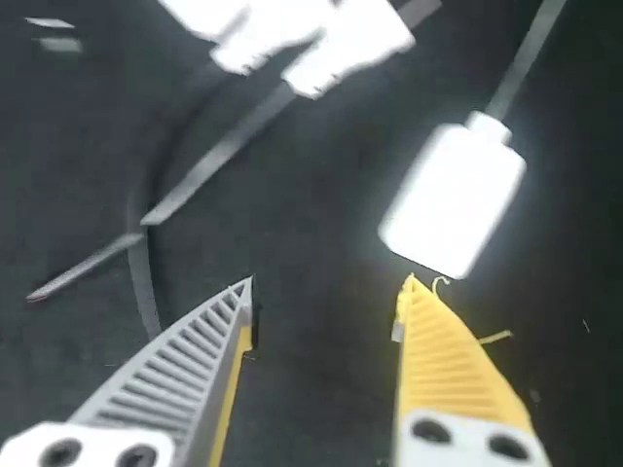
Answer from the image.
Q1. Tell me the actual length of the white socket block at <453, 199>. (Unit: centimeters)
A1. In real life, the white socket block at <453, 199> is about 5.2 cm long.

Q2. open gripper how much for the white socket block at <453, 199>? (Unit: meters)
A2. A grasp on the white socket block at <453, 199> requires a jaw opening of about 0.035 m.

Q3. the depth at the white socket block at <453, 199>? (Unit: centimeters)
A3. The z-distance from the camera to the white socket block at <453, 199> is 14.2 cm.

